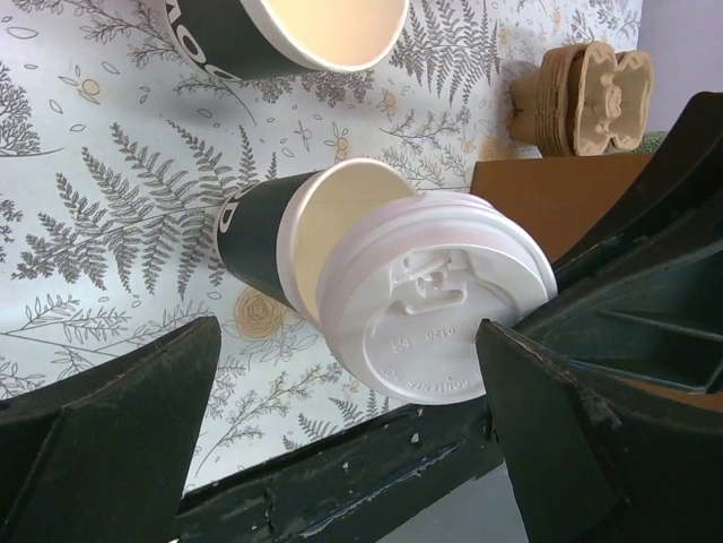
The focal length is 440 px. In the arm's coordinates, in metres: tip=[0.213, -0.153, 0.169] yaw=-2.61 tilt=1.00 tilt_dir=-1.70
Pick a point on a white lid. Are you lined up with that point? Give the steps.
White lid: at (435, 263)
Where the gripper would land if it went straight down: (347, 328)
Offset right in the picture ≈ 0.018 m
Offset up in the picture ≈ 0.023 m
Picture right, in the arm's axes = (cos(yaw), sin(yaw)) = (cos(-2.61), sin(-2.61)) = (-0.862, -0.507)
Picture up, in the arm's axes = (-sin(yaw), cos(yaw)) = (0.507, -0.862)
Move = offset right * picture right + offset up * picture up = 0.018 * (-0.862, -0.507) + 0.023 * (0.507, -0.862) = (-0.004, -0.029) m
Goal = tip + move = (0.213, -0.153) + (-0.004, -0.029) = (0.209, -0.182) m
Distance to move = sqrt((-0.004)^2 + (-0.029)^2) = 0.029 m
Lined up (within 0.02 m)? 0.029 >= 0.02, so no
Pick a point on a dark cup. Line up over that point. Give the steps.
Dark cup: at (240, 40)
Where the gripper would land if it went straight down: (347, 328)
Offset right in the picture ≈ 0.004 m
Offset up in the picture ≈ 0.112 m
Picture right, in the arm's axes = (cos(yaw), sin(yaw)) = (cos(-2.61), sin(-2.61)) = (-0.862, -0.507)
Picture up, in the arm's axes = (-sin(yaw), cos(yaw)) = (0.507, -0.862)
Move = offset right * picture right + offset up * picture up = 0.004 * (-0.862, -0.507) + 0.112 * (0.507, -0.862) = (0.053, -0.099) m
Goal = tip + move = (0.213, -0.153) + (0.053, -0.099) = (0.266, -0.252) m
Distance to move = sqrt(0.053^2 + (-0.099)^2) = 0.112 m
Lined up before the move (within 0.02 m)? 0.112 >= 0.02, so no
